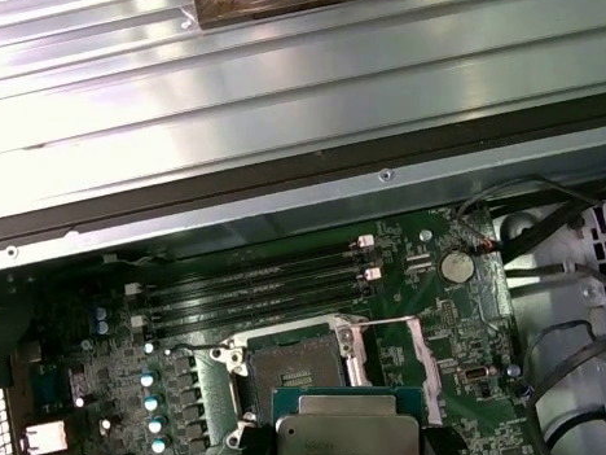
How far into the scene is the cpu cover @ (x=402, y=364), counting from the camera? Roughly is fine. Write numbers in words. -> Three hundred eighteen millimetres.
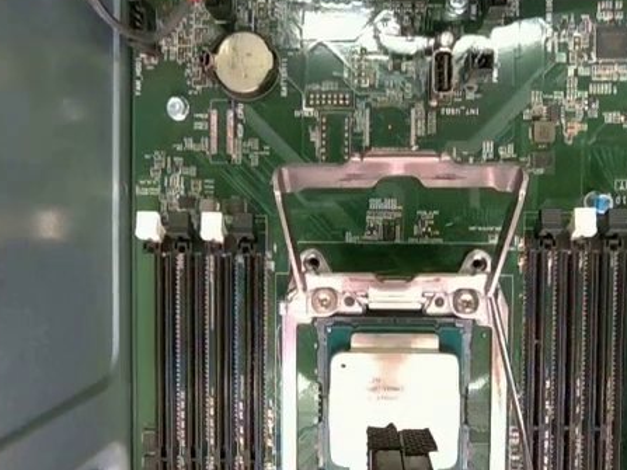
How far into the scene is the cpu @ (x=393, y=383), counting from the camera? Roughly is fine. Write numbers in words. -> One hundred seventy-nine millimetres.
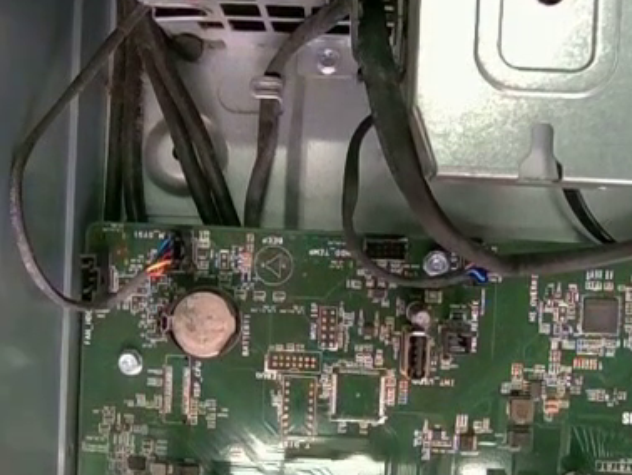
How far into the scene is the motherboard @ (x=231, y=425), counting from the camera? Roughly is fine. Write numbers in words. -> Two hundred seven millimetres.
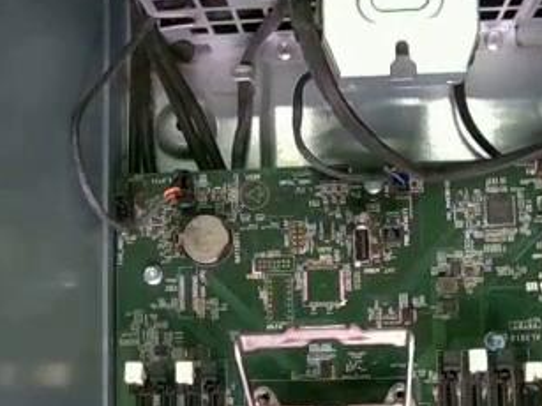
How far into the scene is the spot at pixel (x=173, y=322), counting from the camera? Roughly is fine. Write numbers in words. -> Two hundred ninety-four millimetres.
